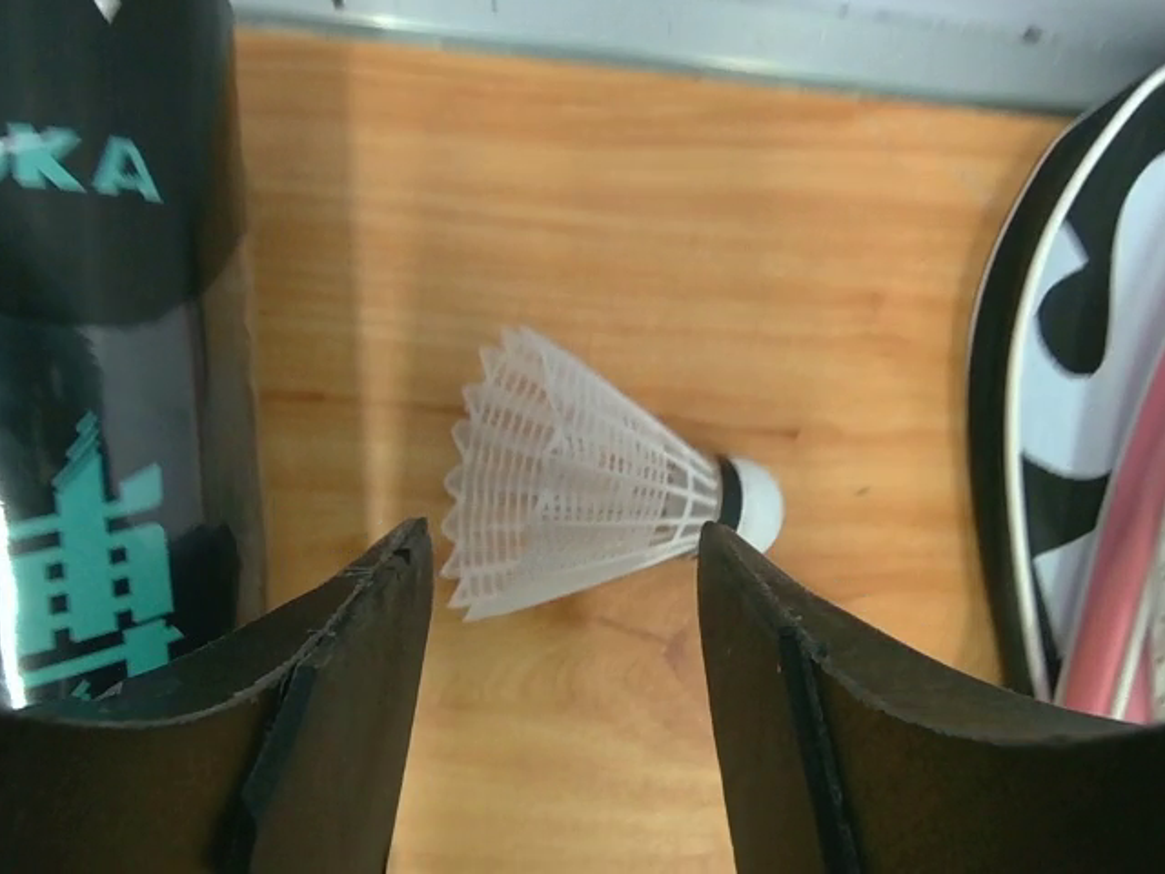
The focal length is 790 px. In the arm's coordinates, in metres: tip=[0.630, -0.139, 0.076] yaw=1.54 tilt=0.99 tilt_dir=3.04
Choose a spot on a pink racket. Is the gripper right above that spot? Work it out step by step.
Pink racket: at (1100, 691)
Where the gripper would land: (548, 533)
Gap right in the picture: about 0.130 m
Gap up in the picture: about -0.036 m
Picture right, in the arm's axes = (cos(yaw), sin(yaw)) = (cos(1.54), sin(1.54)) = (0.031, 1.000)
Picture up, in the arm's axes = (-sin(yaw), cos(yaw)) = (-1.000, 0.031)
Move = gap right * picture right + gap up * picture up = 0.130 * (0.031, 1.000) + (-0.036) * (-1.000, 0.031) = (0.040, 0.129) m
New position = tip + move = (0.630, -0.139) + (0.040, 0.129) = (0.670, -0.010) m
Distance to move = sqrt(0.040^2 + 0.129^2) = 0.135 m
Lined up (within 0.02 m)? 0.135 >= 0.02, so no
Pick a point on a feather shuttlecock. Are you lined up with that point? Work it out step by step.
Feather shuttlecock: at (587, 492)
Where the gripper would land: (548, 533)
Gap right in the picture: about 0.009 m
Gap up in the picture: about 0.009 m
Picture right, in the arm's axes = (cos(yaw), sin(yaw)) = (cos(1.54), sin(1.54)) = (0.031, 1.000)
Picture up, in the arm's axes = (-sin(yaw), cos(yaw)) = (-1.000, 0.031)
Move = gap right * picture right + gap up * picture up = 0.009 * (0.031, 1.000) + 0.009 * (-1.000, 0.031) = (-0.009, 0.009) m
New position = tip + move = (0.630, -0.139) + (-0.009, 0.009) = (0.621, -0.130) m
Distance to move = sqrt((-0.009)^2 + 0.009^2) = 0.013 m
Lined up (within 0.02 m)? 0.013 < 0.02, so yes
